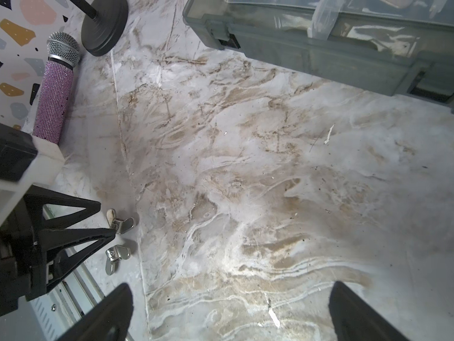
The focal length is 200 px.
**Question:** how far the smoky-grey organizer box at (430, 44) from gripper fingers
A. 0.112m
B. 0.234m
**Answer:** B

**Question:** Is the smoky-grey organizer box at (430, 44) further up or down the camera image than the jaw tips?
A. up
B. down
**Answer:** A

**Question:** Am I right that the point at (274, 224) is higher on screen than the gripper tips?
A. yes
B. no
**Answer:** A

